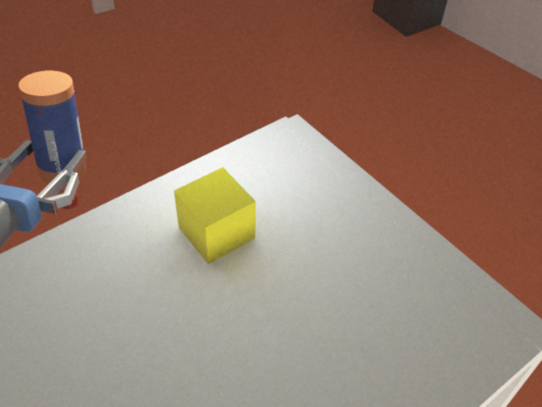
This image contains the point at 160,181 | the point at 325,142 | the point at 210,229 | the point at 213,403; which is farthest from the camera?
the point at 325,142

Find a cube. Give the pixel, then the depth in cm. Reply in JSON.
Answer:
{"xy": [215, 214], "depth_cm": 35.9}

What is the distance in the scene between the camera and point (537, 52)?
2664 mm

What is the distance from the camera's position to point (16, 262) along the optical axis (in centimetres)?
37.6

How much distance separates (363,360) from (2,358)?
19.9 cm

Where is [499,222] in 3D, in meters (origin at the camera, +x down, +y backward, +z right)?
(0.067, -2.137, 0.805)

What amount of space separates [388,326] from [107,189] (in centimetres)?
195.1

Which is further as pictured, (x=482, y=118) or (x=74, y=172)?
(x=482, y=118)

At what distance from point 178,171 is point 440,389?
0.742ft

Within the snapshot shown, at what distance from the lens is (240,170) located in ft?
1.43

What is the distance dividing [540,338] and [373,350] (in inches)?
3.89

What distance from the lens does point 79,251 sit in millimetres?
383

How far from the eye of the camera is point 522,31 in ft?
8.75

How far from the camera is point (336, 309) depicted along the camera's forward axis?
361 millimetres

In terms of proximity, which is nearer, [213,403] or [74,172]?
[213,403]

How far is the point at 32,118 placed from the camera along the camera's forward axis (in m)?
0.82

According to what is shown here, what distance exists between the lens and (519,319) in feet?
1.18

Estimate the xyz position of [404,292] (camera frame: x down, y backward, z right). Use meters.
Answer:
(0.055, -0.370, 0.081)
